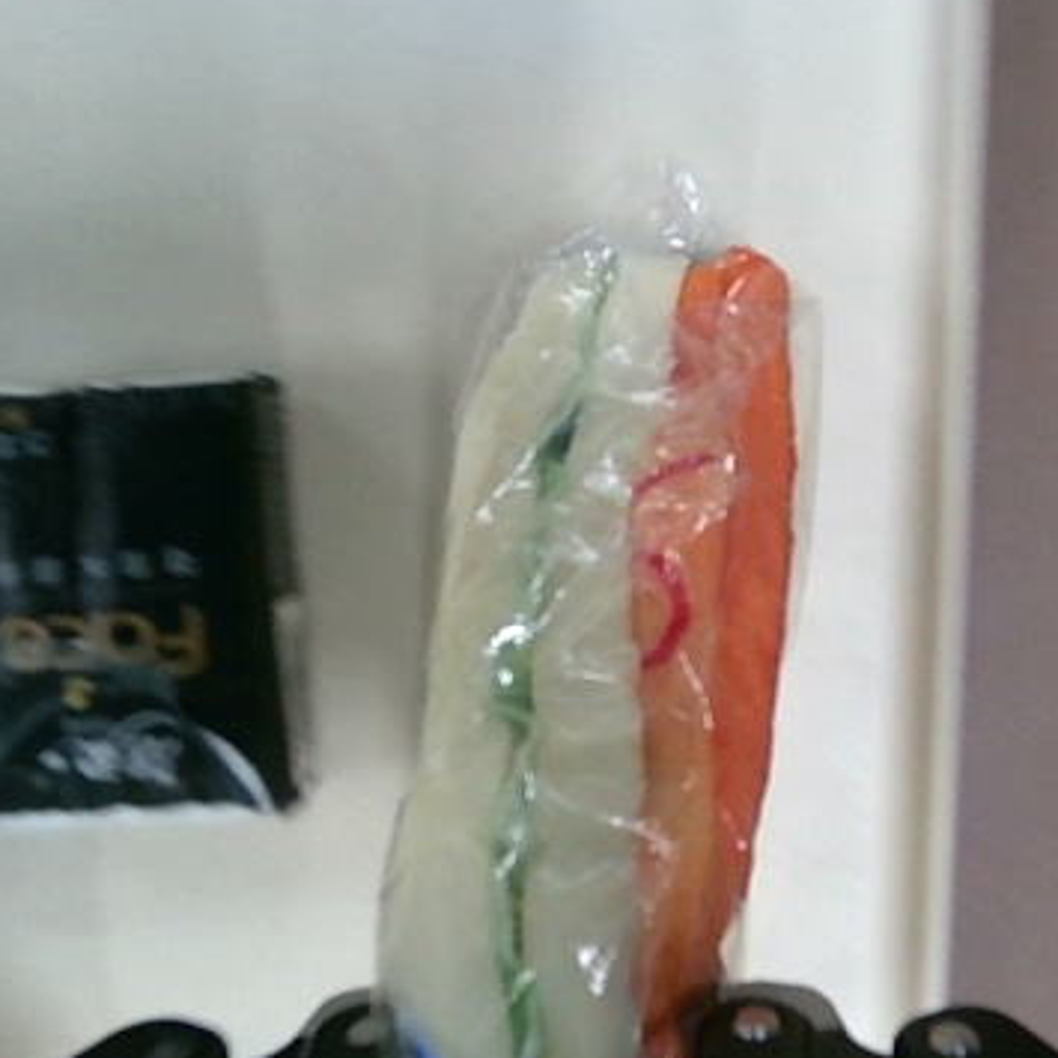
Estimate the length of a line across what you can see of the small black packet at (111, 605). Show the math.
Actual size ≈ 6.8 cm
Edge pixels: (99, 388), (124, 810)
Size in pixels = √((124 - 99)² + (810 - 388)²) = 423 px
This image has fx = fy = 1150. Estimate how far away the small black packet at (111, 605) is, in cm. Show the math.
Depth = focal length · actual size / size in pixels = 1150 · 6.8 / 423 = 18.5 cm
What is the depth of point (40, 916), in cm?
21.2
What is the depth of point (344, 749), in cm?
21.5
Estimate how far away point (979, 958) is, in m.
0.234
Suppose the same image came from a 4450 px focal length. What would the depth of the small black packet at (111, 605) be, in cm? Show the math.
Depth = focal length · actual size / size in pixels = 4450 · 6.8 / 423 = 71.5 cm
